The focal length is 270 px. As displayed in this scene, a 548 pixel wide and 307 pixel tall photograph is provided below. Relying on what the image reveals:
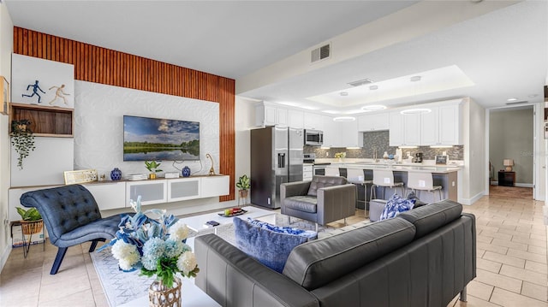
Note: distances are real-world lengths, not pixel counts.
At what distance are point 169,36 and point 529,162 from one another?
11.4 meters

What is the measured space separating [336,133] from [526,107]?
6163 millimetres

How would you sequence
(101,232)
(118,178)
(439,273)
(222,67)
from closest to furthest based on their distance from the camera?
(439,273) < (101,232) < (118,178) < (222,67)

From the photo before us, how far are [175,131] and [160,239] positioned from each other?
4295 mm

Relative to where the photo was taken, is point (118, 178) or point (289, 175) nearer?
point (118, 178)

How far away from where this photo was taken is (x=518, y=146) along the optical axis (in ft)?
29.9

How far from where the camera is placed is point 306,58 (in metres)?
4.22

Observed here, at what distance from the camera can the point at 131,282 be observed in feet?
8.30

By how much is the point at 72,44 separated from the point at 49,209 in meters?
2.75

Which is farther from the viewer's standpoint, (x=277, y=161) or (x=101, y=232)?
(x=277, y=161)

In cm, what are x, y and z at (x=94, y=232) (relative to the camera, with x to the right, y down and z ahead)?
(-179, 78, 264)

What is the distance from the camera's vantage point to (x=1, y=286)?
8.09 ft

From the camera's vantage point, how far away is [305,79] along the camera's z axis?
4.57 metres

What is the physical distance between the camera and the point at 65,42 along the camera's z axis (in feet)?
13.1

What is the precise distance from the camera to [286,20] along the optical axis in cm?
336

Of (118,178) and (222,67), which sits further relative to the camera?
(222,67)

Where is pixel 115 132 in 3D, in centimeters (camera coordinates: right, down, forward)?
(-268, -35, 448)

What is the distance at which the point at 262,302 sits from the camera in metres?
1.07

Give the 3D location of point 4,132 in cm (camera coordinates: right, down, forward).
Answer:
(-320, -24, 315)

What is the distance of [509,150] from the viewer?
9.32 m

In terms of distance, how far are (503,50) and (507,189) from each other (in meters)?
7.12

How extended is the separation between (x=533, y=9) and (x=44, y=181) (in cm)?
597

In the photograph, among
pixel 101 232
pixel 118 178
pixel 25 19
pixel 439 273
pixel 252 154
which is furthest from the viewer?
pixel 252 154
